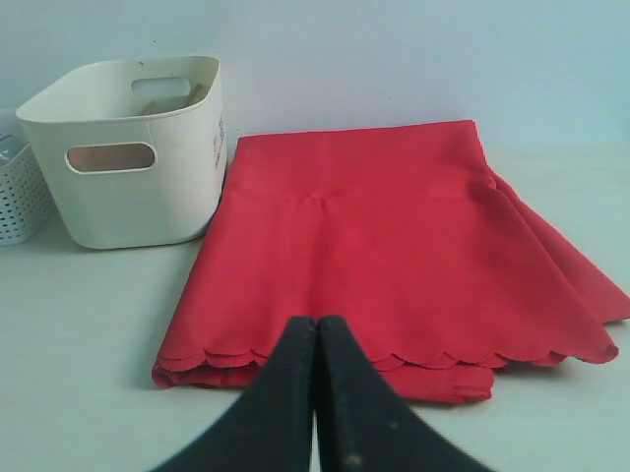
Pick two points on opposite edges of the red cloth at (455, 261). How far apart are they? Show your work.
Physical span ~ 34.8 cm
Edges: (202, 247), (597, 269)
Apparent span = sqrt((597 - 202)**2 + (269 - 247)**2) = 396 px
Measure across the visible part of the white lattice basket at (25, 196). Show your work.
Physical span ~ 10.1 cm
Edges: (26, 146), (26, 240)
Apparent span = 240 - 146 = 94 px
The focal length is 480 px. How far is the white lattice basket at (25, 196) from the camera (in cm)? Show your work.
Distance from the camera = focal length * physical span / apparent span = 480 * 10.1 / 94 = 51.6 cm
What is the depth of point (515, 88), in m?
0.644
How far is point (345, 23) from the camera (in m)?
0.604
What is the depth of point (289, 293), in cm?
41.3
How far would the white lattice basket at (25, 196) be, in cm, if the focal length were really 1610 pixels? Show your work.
Distance from the camera = focal length * physical span / apparent span = 1610 * 10.1 / 94 = 173.0 cm
